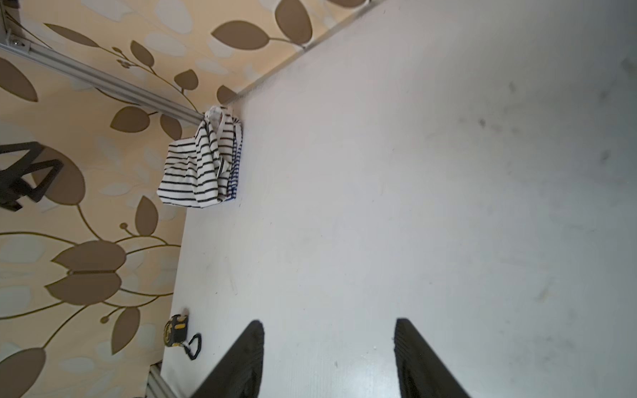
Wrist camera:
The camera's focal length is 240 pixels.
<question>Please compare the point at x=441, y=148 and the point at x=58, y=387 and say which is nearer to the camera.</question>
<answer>point at x=441, y=148</answer>
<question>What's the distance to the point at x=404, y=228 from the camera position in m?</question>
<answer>0.271</answer>
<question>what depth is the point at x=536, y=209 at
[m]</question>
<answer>0.195</answer>
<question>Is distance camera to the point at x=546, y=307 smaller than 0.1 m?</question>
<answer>Nope.</answer>
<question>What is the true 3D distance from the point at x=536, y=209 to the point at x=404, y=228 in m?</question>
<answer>0.117</answer>
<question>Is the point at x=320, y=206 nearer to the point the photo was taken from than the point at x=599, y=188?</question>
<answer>Nope.</answer>
